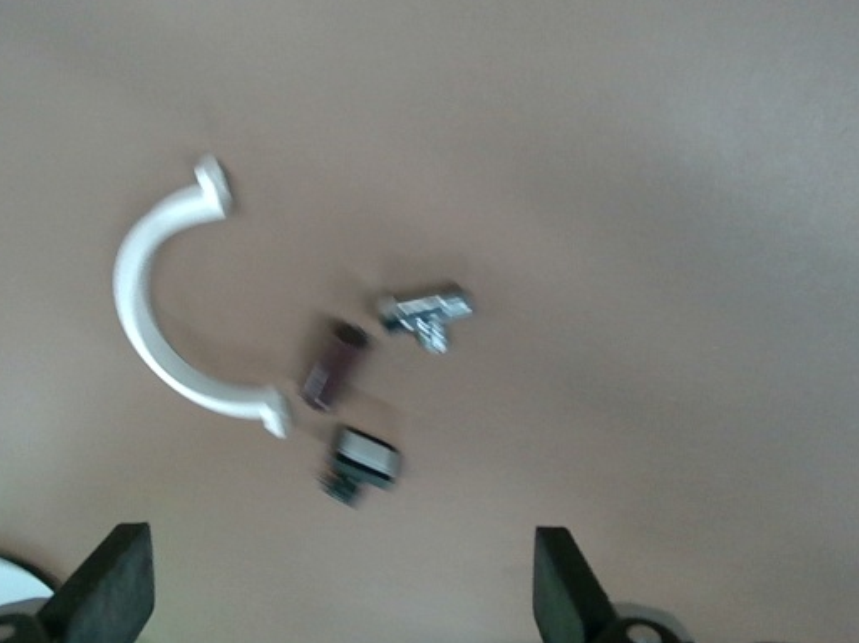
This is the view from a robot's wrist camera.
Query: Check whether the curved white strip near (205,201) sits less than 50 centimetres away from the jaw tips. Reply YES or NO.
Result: YES
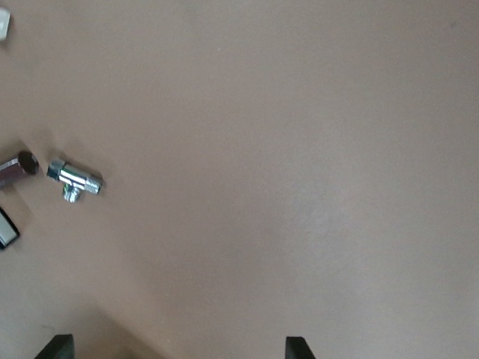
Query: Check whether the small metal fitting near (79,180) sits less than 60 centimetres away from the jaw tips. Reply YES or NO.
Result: YES
